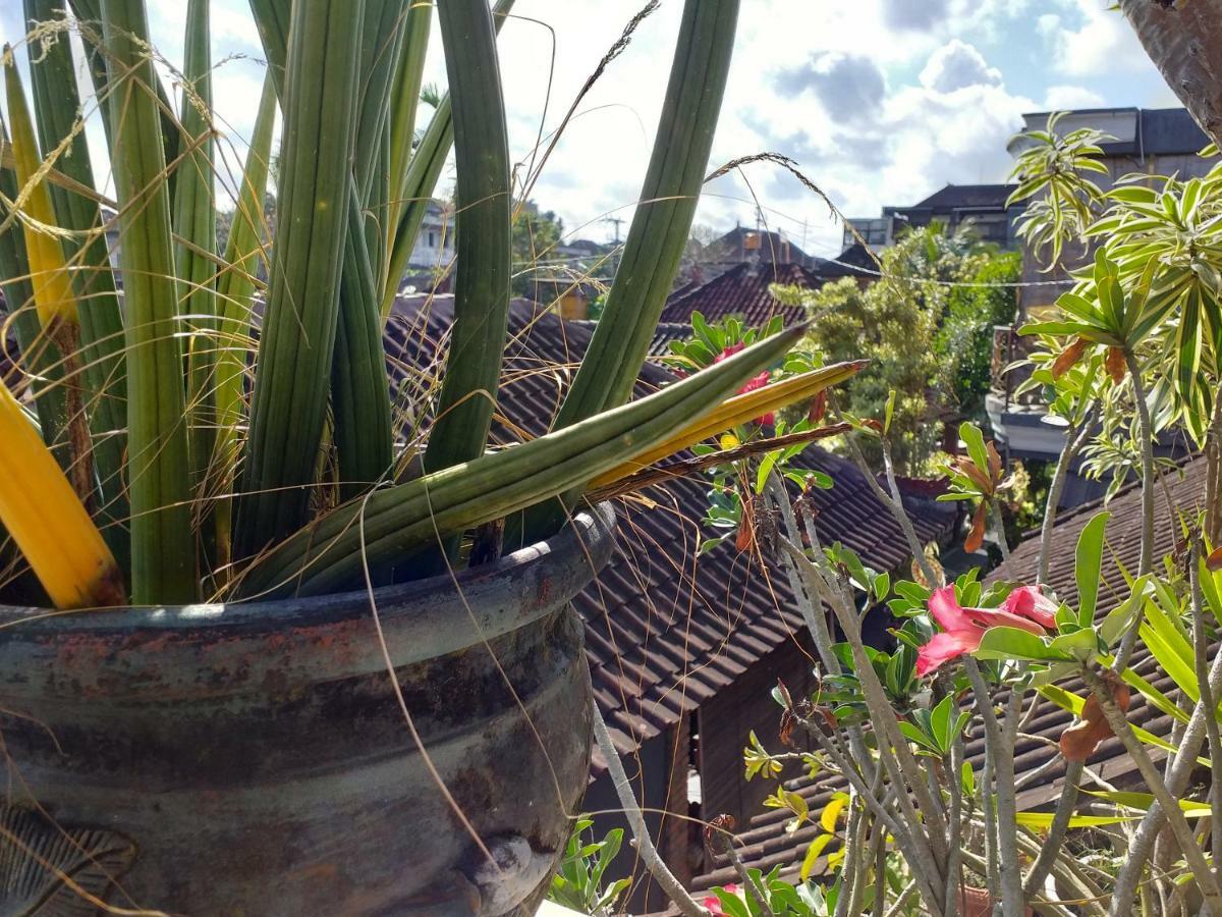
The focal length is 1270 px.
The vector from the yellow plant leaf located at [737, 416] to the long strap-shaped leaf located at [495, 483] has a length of 7.2 inches.
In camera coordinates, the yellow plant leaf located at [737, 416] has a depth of 36.3 inches.
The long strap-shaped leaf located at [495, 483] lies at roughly 34.4 inches from the camera.
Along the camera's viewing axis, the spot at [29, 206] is 37.1 inches out.
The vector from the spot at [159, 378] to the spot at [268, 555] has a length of 5.8 inches.
